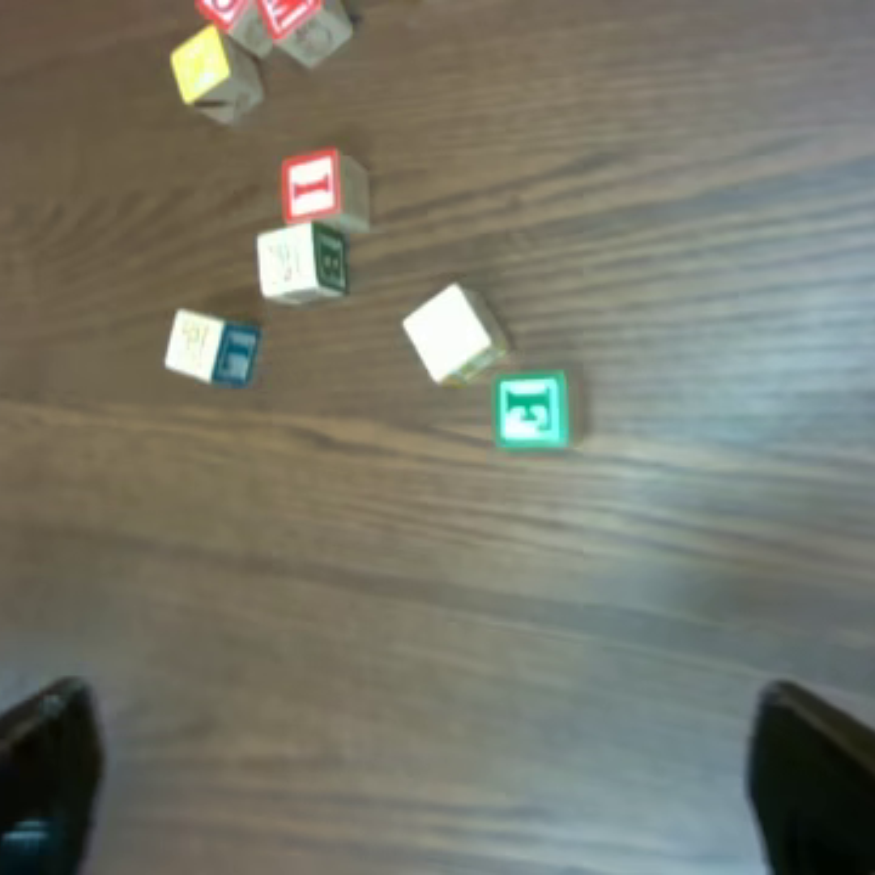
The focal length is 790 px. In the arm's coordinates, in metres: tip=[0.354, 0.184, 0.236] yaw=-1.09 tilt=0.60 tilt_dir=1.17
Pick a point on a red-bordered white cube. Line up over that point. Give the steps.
Red-bordered white cube: pixel (322, 173)
Going straight down, the gripper lands at: (665, 532)
Error right in the picture ≈ -0.145 m
Error up in the picture ≈ 0.157 m
Picture right, in the arm's axes = (cos(yaw), sin(yaw)) = (cos(-1.09), sin(-1.09)) = (0.462, -0.887)
Picture up, in the arm's axes = (-sin(yaw), cos(yaw)) = (0.887, 0.462)
Move = error right × picture right + error up × picture up = -0.145 × (0.462, -0.887) + 0.157 × (0.887, 0.462) = (0.072, 0.201) m
New position = tip + move = (0.354, 0.184) + (0.072, 0.201) = (0.426, 0.385) m
Distance to move = √(0.072² + 0.201²) = 0.214 m
Lined up to begin with (within 0.02 m)? 0.214 ≥ 0.02, so no
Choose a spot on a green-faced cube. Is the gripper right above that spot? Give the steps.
Green-faced cube: pixel (300, 251)
Going straight down, the gripper lands at: (665, 532)
Error right in the picture ≈ -0.156 m
Error up in the picture ≈ 0.123 m
Picture right, in the arm's axes = (cos(yaw), sin(yaw)) = (cos(-1.09), sin(-1.09)) = (0.462, -0.887)
Picture up, in the arm's axes = (-sin(yaw), cos(yaw)) = (0.887, 0.462)
Move = error right × picture right + error up × picture up = -0.156 × (0.462, -0.887) + 0.123 × (0.887, 0.462) = (0.037, 0.195) m
New position = tip + move = (0.354, 0.184) + (0.037, 0.195) = (0.391, 0.379) m
Distance to move = √(0.037² + 0.195²) = 0.198 m
Lined up (within 0.02 m)? 0.198 ≥ 0.02, so no
